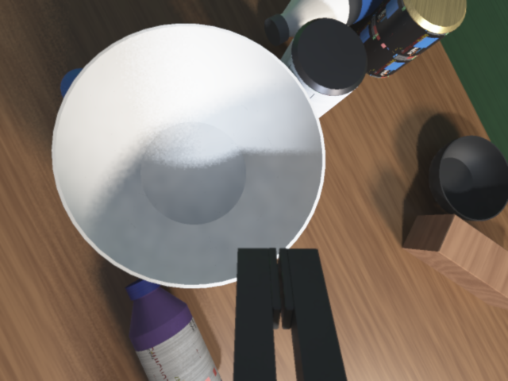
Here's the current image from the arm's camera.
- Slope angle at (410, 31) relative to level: 90 degrees
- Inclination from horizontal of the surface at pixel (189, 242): 55 degrees
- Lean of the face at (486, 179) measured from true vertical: 38 degrees
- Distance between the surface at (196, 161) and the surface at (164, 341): 18.2 cm
